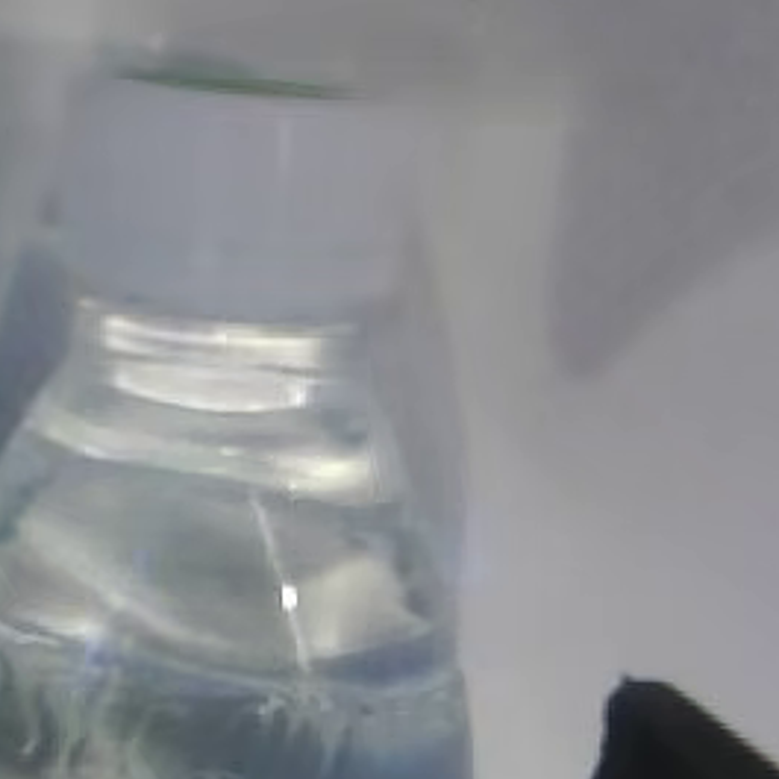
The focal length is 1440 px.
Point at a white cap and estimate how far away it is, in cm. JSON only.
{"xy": [254, 204], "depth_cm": 12.8}
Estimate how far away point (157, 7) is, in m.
0.156
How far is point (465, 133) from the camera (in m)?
0.156
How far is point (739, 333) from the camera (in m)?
0.158
